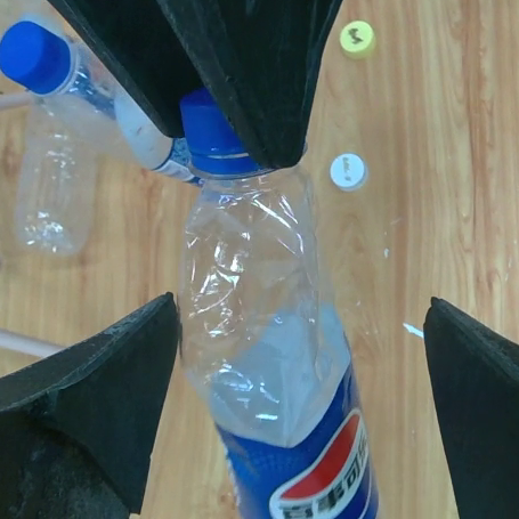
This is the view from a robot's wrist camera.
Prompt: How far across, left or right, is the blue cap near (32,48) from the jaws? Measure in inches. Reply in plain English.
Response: Taken left-right from the claw, the blue cap near (32,48) is located 5.0 inches left.

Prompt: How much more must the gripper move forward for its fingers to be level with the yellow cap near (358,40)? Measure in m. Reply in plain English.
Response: The forward distance from the fingertips along the approach axis to the yellow cap near (358,40) is 0.323 meters.

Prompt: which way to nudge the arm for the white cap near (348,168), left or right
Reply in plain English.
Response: The white cap near (348,168) is positioned to the gripper's right.

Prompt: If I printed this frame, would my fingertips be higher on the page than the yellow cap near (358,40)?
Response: No.

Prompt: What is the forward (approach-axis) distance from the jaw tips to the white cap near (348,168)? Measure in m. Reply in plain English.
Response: The approach-axis offset between the TCP and the white cap near (348,168) is 0.228 meters.

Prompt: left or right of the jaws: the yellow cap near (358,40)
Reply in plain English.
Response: Horizontally, the yellow cap near (358,40) is offset from the gripper to the right.

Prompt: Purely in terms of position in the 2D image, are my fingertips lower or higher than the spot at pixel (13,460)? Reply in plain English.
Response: The fingertips are higher in the 2D image.

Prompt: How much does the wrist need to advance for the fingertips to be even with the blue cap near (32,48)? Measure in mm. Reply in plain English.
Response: The approach-axis offset between the TCP and the blue cap near (32,48) is 138 millimeters.

